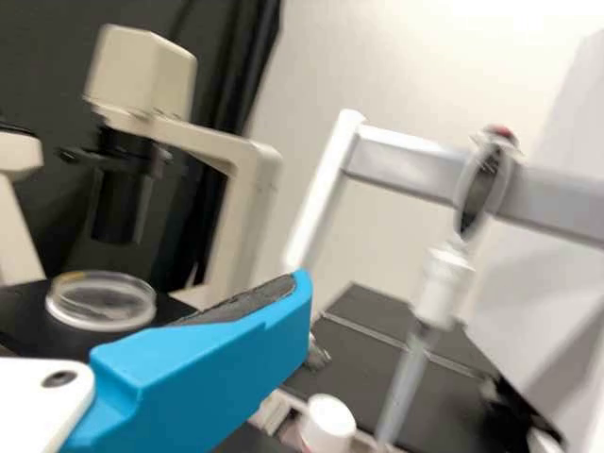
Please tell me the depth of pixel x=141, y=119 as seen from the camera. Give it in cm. about 38.6 centimeters
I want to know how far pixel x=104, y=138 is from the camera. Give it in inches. about 15.8 inches
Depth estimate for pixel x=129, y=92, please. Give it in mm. about 386 millimeters
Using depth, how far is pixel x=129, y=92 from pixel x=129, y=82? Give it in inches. about 0.4 inches
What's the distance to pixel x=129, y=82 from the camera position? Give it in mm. about 386 millimeters
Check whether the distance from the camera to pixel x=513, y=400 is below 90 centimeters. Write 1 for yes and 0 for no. 1
